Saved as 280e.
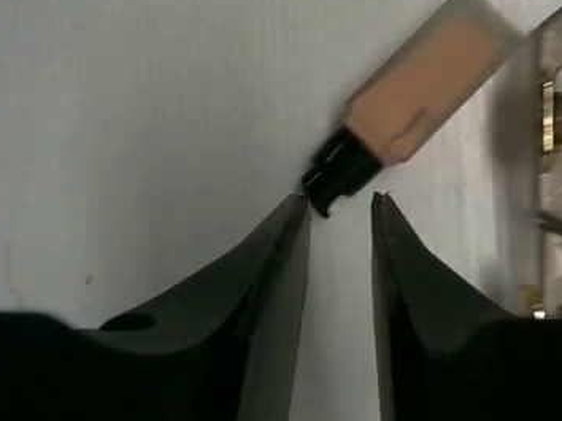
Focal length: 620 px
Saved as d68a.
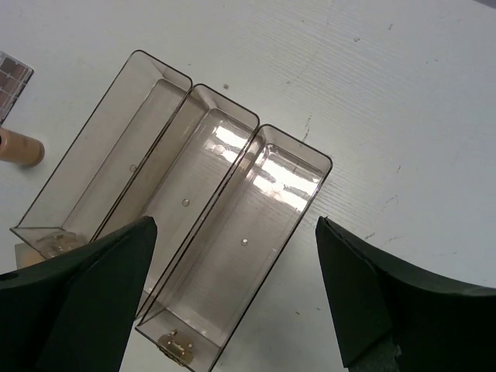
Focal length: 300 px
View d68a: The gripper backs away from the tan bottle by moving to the right.
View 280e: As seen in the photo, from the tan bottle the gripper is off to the left.
